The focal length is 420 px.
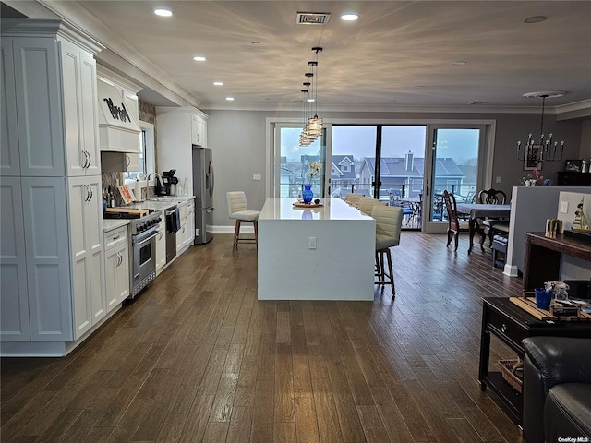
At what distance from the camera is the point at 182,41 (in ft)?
13.6

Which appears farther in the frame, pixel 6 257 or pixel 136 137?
pixel 136 137

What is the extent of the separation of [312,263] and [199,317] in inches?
50.1

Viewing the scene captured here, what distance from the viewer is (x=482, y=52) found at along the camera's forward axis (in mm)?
4422

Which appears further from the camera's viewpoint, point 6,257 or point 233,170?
point 233,170

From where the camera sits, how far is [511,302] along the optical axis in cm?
253

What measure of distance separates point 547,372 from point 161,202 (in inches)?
210

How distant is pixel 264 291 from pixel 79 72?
261 cm

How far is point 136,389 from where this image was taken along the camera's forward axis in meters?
2.68

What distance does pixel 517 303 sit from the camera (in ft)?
8.10

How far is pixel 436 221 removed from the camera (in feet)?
30.4

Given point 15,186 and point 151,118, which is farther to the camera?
point 151,118

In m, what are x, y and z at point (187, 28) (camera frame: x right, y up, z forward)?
(-0.95, 1.71, 3.73)

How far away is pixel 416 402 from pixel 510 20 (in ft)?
10.0

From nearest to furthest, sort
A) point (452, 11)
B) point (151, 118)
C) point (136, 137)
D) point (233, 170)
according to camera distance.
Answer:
1. point (452, 11)
2. point (136, 137)
3. point (151, 118)
4. point (233, 170)

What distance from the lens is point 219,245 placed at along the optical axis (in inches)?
302

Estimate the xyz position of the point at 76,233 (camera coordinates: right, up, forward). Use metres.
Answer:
(-1.62, -0.09, 3.12)

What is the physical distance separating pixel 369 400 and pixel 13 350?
2602 mm

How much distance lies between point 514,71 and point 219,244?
5350mm

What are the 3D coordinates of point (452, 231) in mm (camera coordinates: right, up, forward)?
(2830, -175, 7641)

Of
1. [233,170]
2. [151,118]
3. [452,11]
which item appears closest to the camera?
[452,11]

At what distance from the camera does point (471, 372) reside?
295cm

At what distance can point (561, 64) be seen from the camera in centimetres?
494
